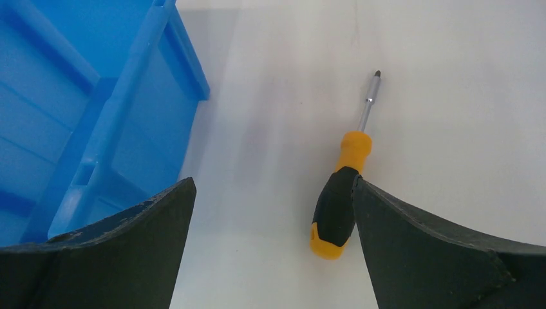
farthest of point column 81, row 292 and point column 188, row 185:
Point column 188, row 185
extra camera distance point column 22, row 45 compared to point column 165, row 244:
127mm
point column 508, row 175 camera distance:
231mm
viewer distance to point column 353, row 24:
328mm
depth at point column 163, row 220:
107mm
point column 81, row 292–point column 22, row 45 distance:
275mm
